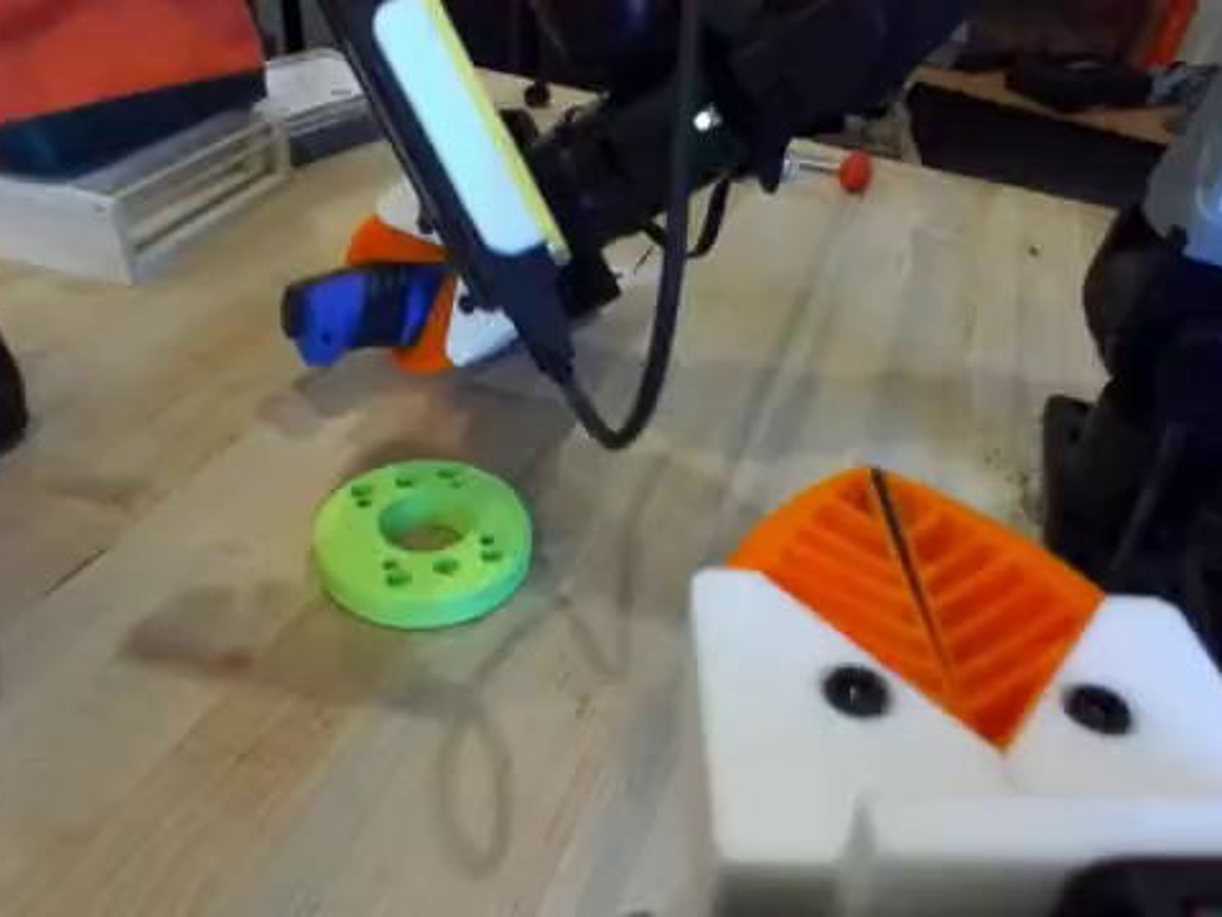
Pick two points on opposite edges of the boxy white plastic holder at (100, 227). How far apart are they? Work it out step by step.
Physical size ≈ 7.2 cm
Edge pixels: (113, 163), (133, 281)
Size in pixels = √((133 − 113)² + (281 − 163)²) = 120 px
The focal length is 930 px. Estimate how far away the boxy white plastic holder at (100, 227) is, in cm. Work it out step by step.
Distance = focal length × physical size / size in pixels = 930 × 7.2 / 120 = 55.8 cm
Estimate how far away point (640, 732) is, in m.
0.340
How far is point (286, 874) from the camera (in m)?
0.285
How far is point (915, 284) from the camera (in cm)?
67.6
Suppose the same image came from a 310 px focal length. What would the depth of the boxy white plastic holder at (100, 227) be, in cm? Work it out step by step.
Distance = focal length × physical size / size in pixels = 310 × 7.2 / 120 = 18.6 cm
